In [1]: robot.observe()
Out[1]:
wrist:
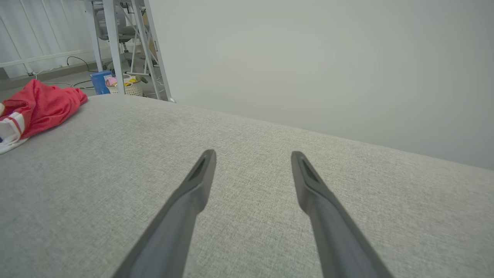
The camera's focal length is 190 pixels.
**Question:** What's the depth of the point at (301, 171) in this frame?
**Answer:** 89 mm

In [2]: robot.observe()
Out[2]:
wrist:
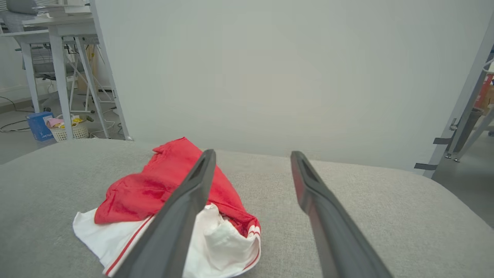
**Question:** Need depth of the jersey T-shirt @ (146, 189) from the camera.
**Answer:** 312 mm

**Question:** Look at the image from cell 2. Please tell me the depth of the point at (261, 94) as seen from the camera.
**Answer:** 628 mm

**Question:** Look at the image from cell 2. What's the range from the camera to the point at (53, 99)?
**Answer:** 2254 mm

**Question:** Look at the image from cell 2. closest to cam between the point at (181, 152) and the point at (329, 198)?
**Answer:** the point at (329, 198)

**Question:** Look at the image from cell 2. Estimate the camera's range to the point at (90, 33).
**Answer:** 840 mm

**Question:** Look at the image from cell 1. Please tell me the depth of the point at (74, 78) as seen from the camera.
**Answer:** 2199 mm

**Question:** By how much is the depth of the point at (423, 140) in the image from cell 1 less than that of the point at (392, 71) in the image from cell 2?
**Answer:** 118 mm

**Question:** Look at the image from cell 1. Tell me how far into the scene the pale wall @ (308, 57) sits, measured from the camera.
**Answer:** 435 mm

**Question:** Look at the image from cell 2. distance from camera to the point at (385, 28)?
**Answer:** 475 mm

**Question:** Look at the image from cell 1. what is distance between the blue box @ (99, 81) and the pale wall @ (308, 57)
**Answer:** 1689 mm

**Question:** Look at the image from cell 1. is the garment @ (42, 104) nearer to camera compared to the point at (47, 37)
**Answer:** yes

